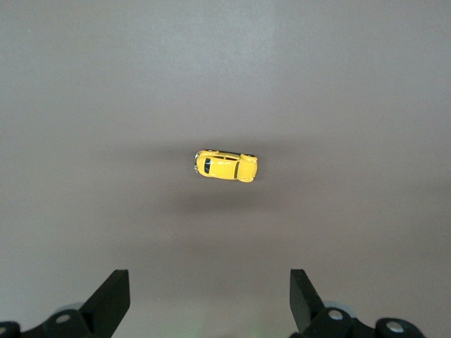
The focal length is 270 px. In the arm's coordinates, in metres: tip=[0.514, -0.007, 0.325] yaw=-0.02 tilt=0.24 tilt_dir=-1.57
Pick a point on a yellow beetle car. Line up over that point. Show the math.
Yellow beetle car: at (212, 163)
Going straight down, the gripper lands at: (220, 146)
Offset right in the picture ≈ -0.013 m
Offset up in the picture ≈ -0.021 m
Picture right, in the arm's axes = (cos(yaw), sin(yaw)) = (cos(-0.02), sin(-0.02)) = (1.000, -0.020)
Picture up, in the arm's axes = (-sin(yaw), cos(yaw)) = (0.020, 1.000)
Move = offset right × picture right + offset up × picture up = -0.013 × (1.000, -0.020) + (-0.021) × (0.020, 1.000) = (-0.013, -0.021) m
Goal = tip + move = (0.514, -0.007) + (-0.013, -0.021) = (0.501, -0.028) m
Distance to move = √((-0.013)² + (-0.021)²) = 0.025 m
Lined up to begin with (within 0.02 m)? 0.025 ≥ 0.02, so no
